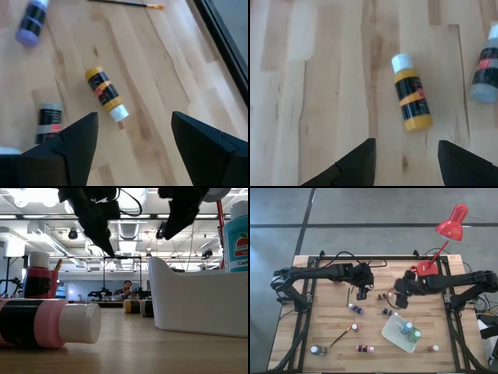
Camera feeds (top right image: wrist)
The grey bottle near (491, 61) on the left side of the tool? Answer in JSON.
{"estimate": false}
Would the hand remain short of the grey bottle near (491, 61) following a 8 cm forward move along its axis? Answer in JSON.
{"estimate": true}
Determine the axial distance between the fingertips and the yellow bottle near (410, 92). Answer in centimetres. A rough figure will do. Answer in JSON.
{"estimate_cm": 14}
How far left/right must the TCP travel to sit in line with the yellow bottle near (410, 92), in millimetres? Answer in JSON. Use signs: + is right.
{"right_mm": 15}
